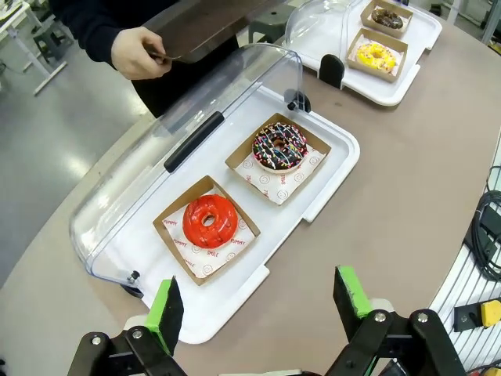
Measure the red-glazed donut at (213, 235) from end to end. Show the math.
True span ≈ 9.1 cm
Opposite edges: (184, 234), (234, 209)
Span in the image = √((234 - 184)² + (234 - 209)²) = 56 px
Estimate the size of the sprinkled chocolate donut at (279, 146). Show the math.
True span ≈ 9.2 cm
Opposite edges: (261, 165), (297, 129)
Span in the image = √((297 - 261)² + (165 - 129)²) = 51 px
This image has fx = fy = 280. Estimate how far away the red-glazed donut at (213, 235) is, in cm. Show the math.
Distance from the camera = focal length × true span / span in the image = 280 × 9.1 / 56 = 45.5 cm
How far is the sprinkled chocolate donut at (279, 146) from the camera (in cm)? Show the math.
Distance from the camera = focal length × true span / span in the image = 280 × 9.2 / 51 = 50.5 cm
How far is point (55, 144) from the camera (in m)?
1.922
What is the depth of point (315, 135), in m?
0.489
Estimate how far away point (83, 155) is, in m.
1.818
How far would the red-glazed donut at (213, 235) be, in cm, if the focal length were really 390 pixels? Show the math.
Distance from the camera = focal length × true span / span in the image = 390 × 9.1 / 56 = 63.4 cm
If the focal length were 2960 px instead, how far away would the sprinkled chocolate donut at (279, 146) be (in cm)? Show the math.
Distance from the camera = focal length × true span / span in the image = 2960 × 9.2 / 51 = 534.0 cm
